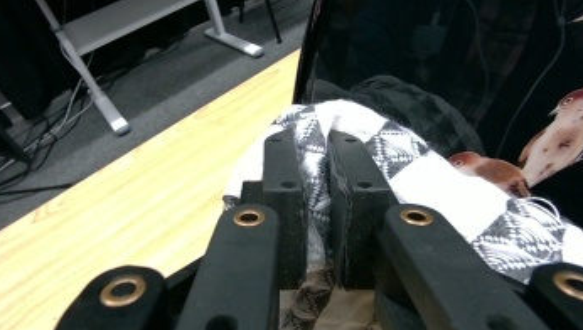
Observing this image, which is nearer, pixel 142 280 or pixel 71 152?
pixel 142 280

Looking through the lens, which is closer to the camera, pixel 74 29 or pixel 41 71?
pixel 74 29

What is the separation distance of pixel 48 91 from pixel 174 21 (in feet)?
2.67

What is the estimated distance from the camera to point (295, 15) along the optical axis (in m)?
2.20

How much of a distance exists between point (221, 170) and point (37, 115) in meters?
1.92

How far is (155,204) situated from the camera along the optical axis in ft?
1.21

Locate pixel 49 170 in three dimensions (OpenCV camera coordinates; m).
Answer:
(-1.035, 0.026, 1.535)

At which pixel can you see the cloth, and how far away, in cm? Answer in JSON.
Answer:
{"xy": [433, 179], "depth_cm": 9.6}

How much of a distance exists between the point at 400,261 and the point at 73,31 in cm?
198.2

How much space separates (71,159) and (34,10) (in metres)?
0.70

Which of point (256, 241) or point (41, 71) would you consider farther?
point (41, 71)

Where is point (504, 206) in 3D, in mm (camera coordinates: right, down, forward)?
(52, 10, 89)

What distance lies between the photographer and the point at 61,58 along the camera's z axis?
1791 mm

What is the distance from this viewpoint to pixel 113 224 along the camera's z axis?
14.06 inches

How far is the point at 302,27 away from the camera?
6.799ft

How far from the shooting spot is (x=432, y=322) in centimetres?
5.5

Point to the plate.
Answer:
(433, 53)

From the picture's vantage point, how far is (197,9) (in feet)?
7.56

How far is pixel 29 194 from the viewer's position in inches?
56.64
